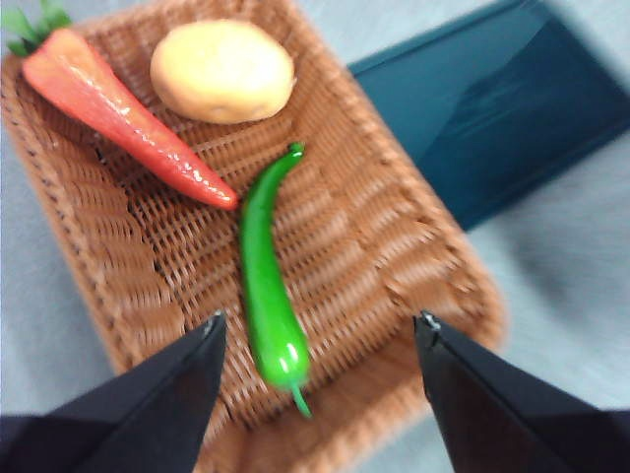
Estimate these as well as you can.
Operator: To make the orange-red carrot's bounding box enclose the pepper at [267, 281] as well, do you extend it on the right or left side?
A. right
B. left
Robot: A
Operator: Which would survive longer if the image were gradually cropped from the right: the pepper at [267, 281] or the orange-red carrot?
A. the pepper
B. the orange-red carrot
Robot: B
